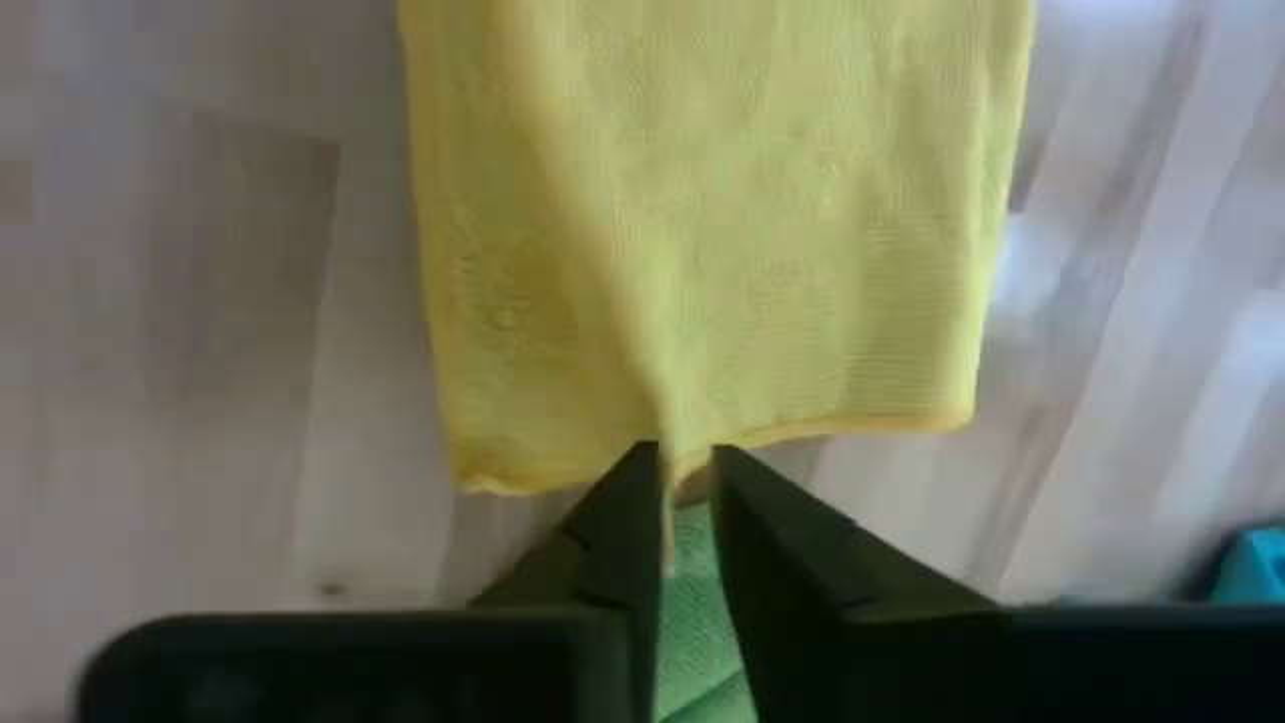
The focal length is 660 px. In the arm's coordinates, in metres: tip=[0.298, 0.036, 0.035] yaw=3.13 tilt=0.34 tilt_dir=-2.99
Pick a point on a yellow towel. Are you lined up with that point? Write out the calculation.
Yellow towel: pixel (711, 167)
Spot straight below the gripper: (656, 423)
Error right in the image ≈ 0.017 m
Error up in the image ≈ 0.048 m
Image right, in the arm's axes = (cos(yaw), sin(yaw)) = (cos(3.13), sin(3.13)) = (-1.000, 0.012)
Image up, in the arm's axes = (-sin(yaw), cos(yaw)) = (-0.012, -1.000)
Move = error right × image right + error up × image up = 0.017 × (-1.000, 0.012) + 0.048 × (-0.012, -1.000) = (-0.018, -0.048) m
Target = tip + move = (0.298, 0.036) + (-0.018, -0.048) = (0.280, -0.012) m
Distance to move = √((-0.018)² + (-0.048)²) = 0.051 m
Lined up (within 0.02 m)? 0.051 ≥ 0.02, so no
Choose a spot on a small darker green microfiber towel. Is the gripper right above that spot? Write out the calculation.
Small darker green microfiber towel: pixel (703, 689)
Spot straight below the gripper: (656, 423)
Error right in the image ≈ 0.018 m
Error up in the image ≈ -0.081 m
Image right, in the arm's axes = (cos(yaw), sin(yaw)) = (cos(3.13), sin(3.13)) = (-1.000, 0.012)
Image up, in the arm's axes = (-sin(yaw), cos(yaw)) = (-0.012, -1.000)
Move = error right × image right + error up × image up = 0.018 × (-1.000, 0.012) + (-0.081) × (-0.012, -1.000) = (-0.017, 0.081) m
Target = tip + move = (0.298, 0.036) + (-0.017, 0.081) = (0.281, 0.117) m
Distance to move = √((-0.017)² + 0.081²) = 0.083 m
Lined up (within 0.02 m)? 0.083 ≥ 0.02, so no
